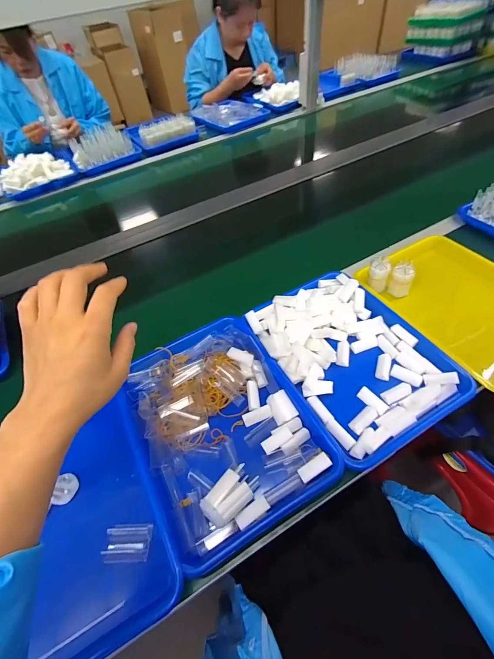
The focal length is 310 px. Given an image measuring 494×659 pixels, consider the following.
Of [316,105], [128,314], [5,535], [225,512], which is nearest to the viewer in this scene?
[5,535]

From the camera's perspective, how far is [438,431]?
711mm

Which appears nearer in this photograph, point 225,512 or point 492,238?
point 225,512

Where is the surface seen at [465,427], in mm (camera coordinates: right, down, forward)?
(503, 224, 708)

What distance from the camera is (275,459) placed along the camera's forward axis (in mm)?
435

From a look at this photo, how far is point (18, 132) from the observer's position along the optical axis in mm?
1336

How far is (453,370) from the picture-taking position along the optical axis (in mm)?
479

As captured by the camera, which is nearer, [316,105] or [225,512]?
[225,512]

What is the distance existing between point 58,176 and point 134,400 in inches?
41.63

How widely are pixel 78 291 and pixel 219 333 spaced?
0.333 meters

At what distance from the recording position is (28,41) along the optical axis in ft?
3.842

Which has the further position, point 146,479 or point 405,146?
point 405,146

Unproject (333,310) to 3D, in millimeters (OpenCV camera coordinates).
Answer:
(163, -35, 577)

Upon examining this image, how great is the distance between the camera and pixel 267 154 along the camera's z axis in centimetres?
191.4

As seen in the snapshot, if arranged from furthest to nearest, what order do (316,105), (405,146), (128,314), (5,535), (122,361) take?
(405,146) → (316,105) → (128,314) → (122,361) → (5,535)

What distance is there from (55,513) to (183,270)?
1.224m

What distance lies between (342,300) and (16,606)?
1.855 feet

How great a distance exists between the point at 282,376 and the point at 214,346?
0.149m

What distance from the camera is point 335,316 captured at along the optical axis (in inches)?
22.43

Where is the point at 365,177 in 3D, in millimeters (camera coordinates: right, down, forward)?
(786, -1011, 2048)

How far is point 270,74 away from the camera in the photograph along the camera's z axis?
1610mm

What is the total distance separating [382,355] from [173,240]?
3.860 ft

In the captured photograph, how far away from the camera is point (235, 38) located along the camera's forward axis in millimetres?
1499
